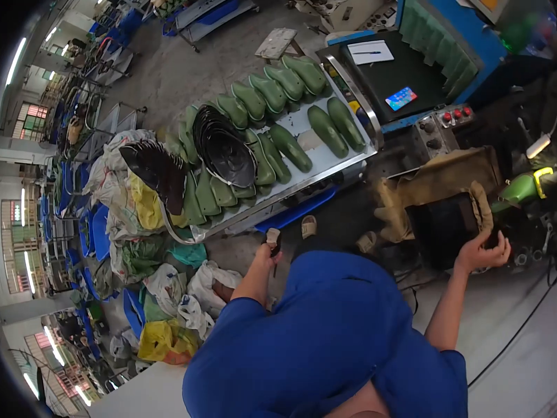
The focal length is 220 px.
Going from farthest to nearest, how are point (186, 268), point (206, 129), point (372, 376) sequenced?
point (186, 268) → point (206, 129) → point (372, 376)

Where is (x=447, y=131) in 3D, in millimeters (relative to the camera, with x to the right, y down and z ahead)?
(659, -316, 612)

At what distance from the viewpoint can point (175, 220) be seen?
1596mm

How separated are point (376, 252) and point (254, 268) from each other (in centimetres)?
107.1

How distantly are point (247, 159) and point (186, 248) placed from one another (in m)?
1.350

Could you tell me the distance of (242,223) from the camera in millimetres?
1226

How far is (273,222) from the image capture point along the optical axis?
131.4cm

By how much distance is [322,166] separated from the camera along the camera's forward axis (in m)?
0.794

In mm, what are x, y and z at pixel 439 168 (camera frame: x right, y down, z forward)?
(591, -155, 619)

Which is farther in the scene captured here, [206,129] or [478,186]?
[206,129]

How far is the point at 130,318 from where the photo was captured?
208.0 centimetres

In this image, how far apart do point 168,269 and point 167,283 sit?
0.180m

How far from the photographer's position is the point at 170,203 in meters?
0.823

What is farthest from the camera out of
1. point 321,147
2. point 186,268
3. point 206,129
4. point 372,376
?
point 186,268

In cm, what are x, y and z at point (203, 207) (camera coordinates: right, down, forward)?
(-30.6, -0.8, 83.4)

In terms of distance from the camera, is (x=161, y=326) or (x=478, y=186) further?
(x=161, y=326)

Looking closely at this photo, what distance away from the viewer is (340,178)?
104.5 centimetres

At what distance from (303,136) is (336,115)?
16.2cm

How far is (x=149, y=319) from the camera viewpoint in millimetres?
1721

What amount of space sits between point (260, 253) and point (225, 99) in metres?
0.657

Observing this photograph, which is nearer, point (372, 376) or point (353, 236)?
point (372, 376)

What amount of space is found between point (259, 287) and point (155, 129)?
244.6cm

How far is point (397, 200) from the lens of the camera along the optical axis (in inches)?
29.59
